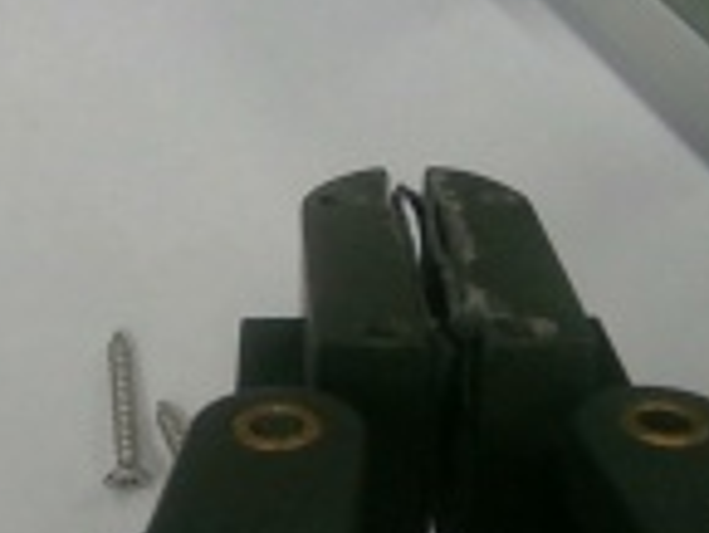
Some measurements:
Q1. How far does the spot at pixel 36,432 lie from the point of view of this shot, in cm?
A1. 16.2

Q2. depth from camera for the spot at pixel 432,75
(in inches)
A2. 6.7

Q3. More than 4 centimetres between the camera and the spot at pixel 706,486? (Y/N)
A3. Y.

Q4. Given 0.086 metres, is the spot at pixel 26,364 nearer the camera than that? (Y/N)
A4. N.

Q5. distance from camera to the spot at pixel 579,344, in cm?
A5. 8.1

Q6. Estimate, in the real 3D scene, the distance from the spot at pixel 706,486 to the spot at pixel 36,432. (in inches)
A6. 4.6

